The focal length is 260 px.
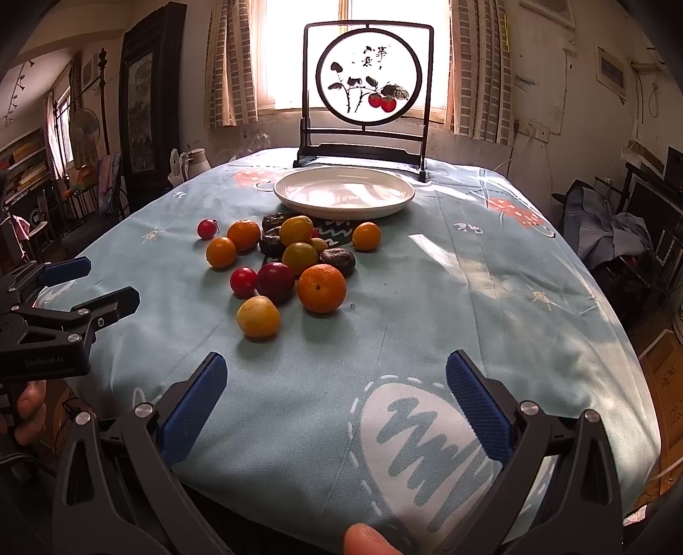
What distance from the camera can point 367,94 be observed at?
58.3cm

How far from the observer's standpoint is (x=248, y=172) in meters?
0.607

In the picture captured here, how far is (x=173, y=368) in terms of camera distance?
17.4 cm

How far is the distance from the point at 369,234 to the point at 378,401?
21.5 centimetres

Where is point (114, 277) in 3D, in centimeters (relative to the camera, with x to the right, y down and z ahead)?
(-32.9, -0.2, 28.1)

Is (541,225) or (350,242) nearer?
(350,242)

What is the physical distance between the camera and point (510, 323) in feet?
0.709

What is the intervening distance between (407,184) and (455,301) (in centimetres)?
30.8

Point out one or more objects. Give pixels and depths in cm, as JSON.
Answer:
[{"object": "small red fruit", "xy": [242, 281], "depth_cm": 25.4}, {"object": "yellow fruit", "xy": [258, 317], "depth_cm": 20.5}, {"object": "framed screen", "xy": [368, 91], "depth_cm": 57.5}, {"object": "white plate", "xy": [299, 193], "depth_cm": 48.7}, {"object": "dark plum", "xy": [276, 276], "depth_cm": 24.5}, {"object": "big orange", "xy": [322, 287], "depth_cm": 22.8}]

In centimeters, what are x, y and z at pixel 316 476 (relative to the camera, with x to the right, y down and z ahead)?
(-1.2, 11.4, 11.9)

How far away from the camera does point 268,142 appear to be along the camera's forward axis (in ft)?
4.081

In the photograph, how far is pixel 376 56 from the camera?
1.649ft

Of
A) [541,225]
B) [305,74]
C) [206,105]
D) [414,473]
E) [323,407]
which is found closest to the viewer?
[414,473]

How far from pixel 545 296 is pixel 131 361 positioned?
44.8 cm

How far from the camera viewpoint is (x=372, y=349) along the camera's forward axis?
0.207 metres

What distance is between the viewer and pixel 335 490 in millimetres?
113

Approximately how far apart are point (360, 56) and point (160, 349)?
2.525 feet

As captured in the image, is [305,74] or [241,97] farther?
[241,97]
